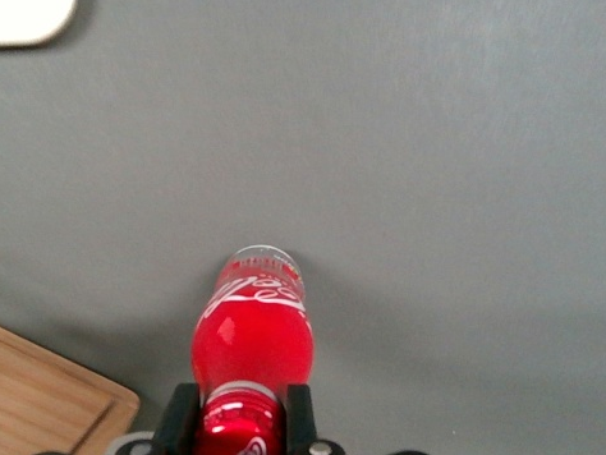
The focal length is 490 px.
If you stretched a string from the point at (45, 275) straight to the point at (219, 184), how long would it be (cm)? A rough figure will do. 14 cm
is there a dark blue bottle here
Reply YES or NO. NO
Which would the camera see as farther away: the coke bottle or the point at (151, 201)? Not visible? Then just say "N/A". The point at (151, 201)
